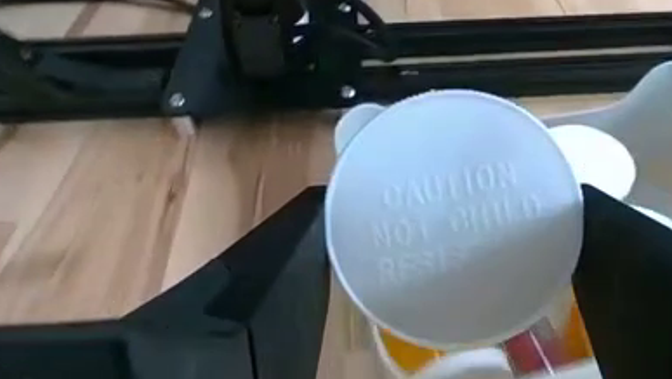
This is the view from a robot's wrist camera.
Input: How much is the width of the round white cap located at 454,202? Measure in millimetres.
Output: 42mm
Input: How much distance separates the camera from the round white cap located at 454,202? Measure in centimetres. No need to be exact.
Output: 9cm
